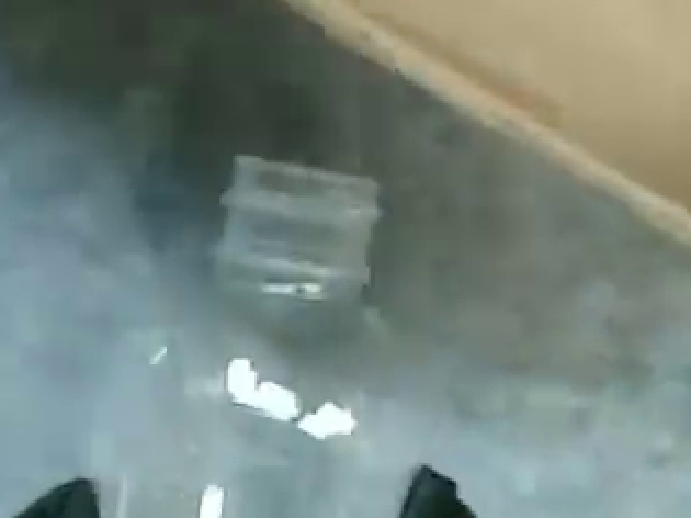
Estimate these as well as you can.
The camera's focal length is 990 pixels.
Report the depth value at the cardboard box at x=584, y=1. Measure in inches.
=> Somewhere near 5.0 in.
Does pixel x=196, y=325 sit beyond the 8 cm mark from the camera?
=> Yes.
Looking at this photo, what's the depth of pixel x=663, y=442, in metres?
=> I'd say 0.140 m.
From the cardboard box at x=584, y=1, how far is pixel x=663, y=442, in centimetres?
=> roughly 6.1 cm
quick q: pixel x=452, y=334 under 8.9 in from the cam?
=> Yes.
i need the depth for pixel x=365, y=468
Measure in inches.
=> Pixel x=365, y=468 sits about 5.4 in away.
